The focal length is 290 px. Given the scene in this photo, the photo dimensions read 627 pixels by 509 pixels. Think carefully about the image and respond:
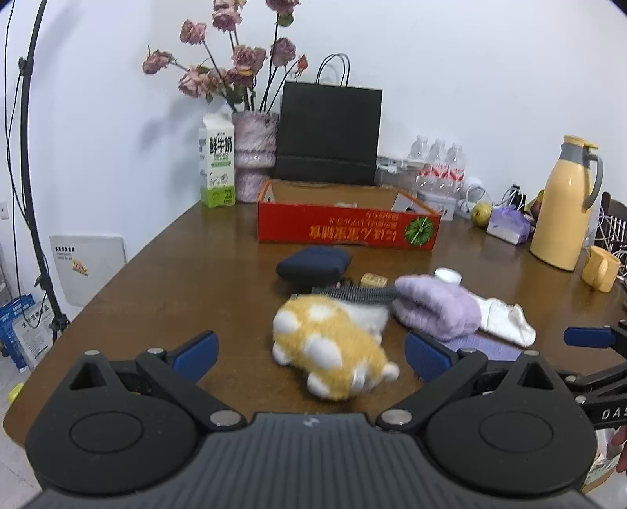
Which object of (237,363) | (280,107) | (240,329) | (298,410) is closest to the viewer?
(298,410)

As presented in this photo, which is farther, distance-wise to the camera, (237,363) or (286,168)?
(286,168)

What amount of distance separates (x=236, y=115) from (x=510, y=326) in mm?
709

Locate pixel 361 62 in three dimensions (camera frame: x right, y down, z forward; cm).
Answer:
(14.0, -57.1, 69.1)

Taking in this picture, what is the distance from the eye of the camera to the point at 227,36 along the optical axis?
638mm

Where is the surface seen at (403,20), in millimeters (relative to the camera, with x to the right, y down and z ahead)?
(275, -724, 626)

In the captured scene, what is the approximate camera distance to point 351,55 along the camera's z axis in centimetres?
68.1

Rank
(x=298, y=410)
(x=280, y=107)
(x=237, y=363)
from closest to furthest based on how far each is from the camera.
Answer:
(x=298, y=410)
(x=237, y=363)
(x=280, y=107)

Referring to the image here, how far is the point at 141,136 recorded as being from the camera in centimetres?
74.3

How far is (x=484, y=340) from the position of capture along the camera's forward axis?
0.268 metres

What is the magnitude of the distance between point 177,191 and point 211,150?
27.5 cm

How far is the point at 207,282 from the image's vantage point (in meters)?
0.359

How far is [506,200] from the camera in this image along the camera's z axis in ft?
2.821

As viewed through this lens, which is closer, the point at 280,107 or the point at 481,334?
the point at 481,334

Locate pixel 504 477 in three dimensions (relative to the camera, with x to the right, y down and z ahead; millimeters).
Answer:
(36, 40, 34)

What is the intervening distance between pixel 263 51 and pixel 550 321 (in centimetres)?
73.9

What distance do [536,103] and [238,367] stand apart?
1.207 meters

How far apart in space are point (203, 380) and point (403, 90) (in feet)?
2.847

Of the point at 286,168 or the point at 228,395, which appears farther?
the point at 286,168

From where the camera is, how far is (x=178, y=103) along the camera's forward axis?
2.347ft

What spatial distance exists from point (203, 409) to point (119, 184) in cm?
100.4

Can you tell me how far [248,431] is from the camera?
5.5 centimetres

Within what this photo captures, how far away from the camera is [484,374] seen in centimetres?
7.9
